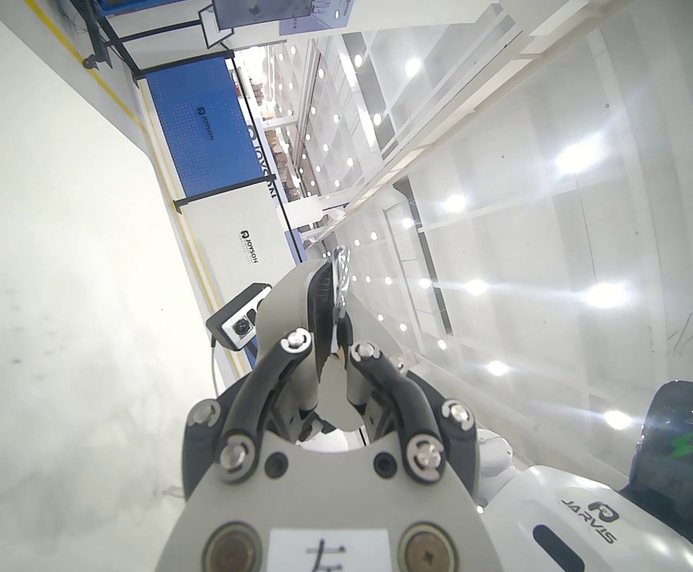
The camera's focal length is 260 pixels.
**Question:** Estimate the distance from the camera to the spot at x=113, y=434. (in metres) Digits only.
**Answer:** 0.240

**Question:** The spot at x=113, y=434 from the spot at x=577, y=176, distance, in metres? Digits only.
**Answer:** 3.657

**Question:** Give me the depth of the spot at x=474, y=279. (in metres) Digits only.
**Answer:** 4.479

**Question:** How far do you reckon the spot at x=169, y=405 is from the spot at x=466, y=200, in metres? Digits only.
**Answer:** 4.521

